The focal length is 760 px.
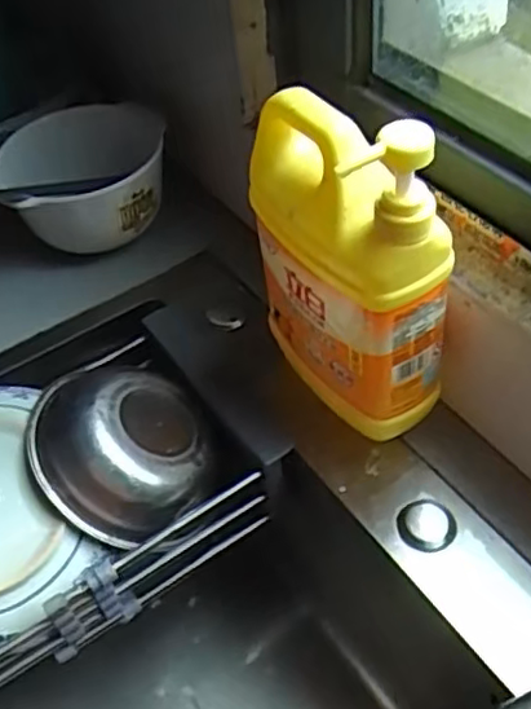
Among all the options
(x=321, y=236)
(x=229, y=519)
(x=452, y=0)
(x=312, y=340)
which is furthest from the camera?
(x=452, y=0)

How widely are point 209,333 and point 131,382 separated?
0.092m

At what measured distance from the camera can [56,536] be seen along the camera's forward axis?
54.5cm

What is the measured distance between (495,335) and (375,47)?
221mm

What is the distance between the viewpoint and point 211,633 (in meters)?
0.695

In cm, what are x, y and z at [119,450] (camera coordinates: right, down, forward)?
(-10.5, 6.9, 54.9)

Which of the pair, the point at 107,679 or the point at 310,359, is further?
the point at 107,679

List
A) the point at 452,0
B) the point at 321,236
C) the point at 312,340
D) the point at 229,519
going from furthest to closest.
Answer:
the point at 452,0 > the point at 229,519 > the point at 312,340 > the point at 321,236

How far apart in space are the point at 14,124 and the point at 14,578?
1.410ft

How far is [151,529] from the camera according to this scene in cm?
55.8

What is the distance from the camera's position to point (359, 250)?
0.425 m

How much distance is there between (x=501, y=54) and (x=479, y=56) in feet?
0.072

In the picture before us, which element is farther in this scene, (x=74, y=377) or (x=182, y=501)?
(x=74, y=377)

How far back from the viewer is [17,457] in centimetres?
56.5

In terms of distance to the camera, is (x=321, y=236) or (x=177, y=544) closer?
(x=321, y=236)

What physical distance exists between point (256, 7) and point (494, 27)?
258 mm

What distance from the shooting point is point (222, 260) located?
2.359 ft

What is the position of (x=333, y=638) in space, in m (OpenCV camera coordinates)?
(0.072, 0.299, 0.802)

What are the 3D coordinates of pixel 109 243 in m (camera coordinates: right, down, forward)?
(-0.143, -0.101, 0.702)

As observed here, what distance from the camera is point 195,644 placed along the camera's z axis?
2.261ft

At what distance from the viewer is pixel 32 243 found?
0.887 m

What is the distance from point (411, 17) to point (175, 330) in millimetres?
323

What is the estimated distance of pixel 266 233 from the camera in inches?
19.85
